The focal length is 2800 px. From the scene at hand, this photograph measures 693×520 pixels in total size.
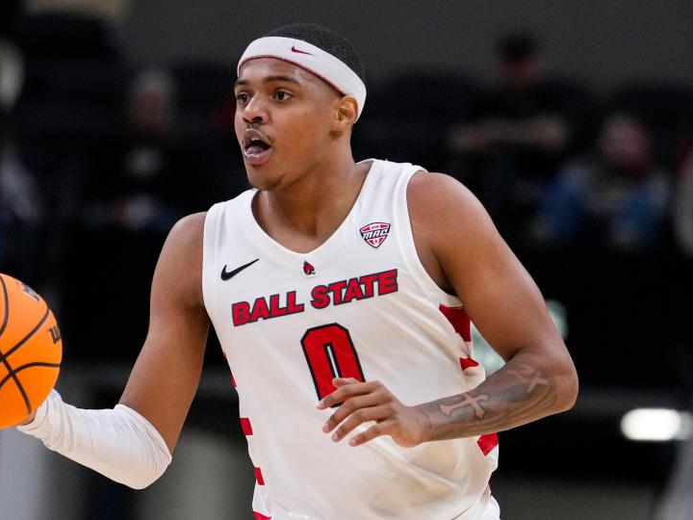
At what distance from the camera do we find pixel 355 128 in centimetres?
2030

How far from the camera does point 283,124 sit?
8.63 metres

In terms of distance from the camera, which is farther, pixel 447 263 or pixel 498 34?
pixel 498 34

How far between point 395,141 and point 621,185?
11.5ft

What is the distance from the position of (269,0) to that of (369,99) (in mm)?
3982

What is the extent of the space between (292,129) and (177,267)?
75 centimetres

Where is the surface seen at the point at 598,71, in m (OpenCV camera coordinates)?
(2.55, -1.90, 28.31)

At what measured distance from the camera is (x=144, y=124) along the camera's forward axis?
66.0 ft

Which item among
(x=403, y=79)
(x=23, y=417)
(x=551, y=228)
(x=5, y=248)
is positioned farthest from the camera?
(x=403, y=79)

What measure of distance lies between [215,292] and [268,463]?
1.90 feet

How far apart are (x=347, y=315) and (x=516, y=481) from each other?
17.0 m

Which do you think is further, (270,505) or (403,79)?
(403,79)

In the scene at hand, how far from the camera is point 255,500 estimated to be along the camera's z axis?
353 inches

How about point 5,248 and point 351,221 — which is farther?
point 5,248

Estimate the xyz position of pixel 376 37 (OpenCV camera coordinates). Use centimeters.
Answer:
(31, -225, 2830)

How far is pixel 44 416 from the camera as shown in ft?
27.3

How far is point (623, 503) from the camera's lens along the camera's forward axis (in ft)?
82.9

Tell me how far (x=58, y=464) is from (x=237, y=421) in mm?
2348

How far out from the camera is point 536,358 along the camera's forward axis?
818 centimetres

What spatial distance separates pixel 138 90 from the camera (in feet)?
68.5

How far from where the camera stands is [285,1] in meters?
28.0

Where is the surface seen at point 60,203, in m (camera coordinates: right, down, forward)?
(-2.06, -0.41, 20.14)

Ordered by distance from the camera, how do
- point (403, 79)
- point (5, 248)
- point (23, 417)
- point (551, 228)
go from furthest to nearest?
point (403, 79), point (551, 228), point (5, 248), point (23, 417)
